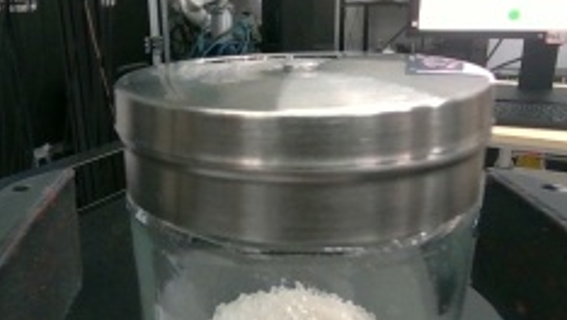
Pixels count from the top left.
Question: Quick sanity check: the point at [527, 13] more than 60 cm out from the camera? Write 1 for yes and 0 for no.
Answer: 1

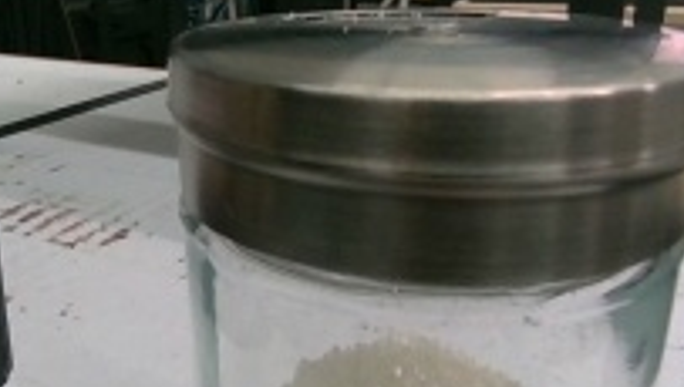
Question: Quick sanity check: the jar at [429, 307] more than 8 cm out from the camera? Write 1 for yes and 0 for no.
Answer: 0

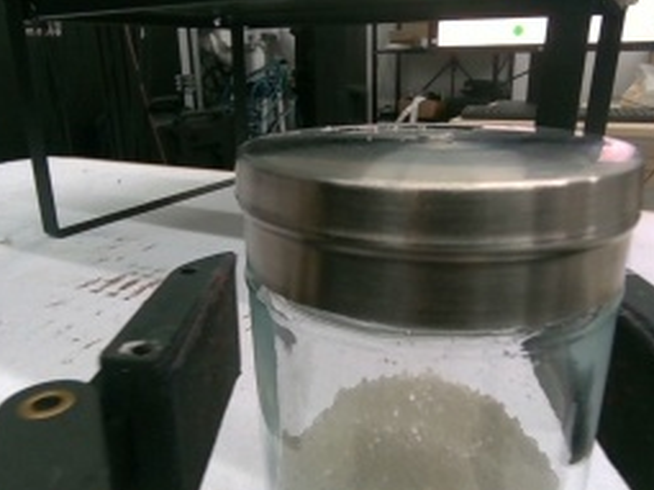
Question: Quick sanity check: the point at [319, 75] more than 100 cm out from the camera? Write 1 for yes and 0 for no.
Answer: 1

